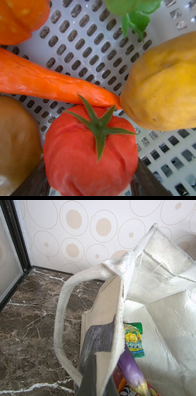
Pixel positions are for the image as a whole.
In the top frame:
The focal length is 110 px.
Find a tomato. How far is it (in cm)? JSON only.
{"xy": [87, 152], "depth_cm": 6.5}
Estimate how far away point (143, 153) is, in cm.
11.2
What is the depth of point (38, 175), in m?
0.07
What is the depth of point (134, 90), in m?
0.08
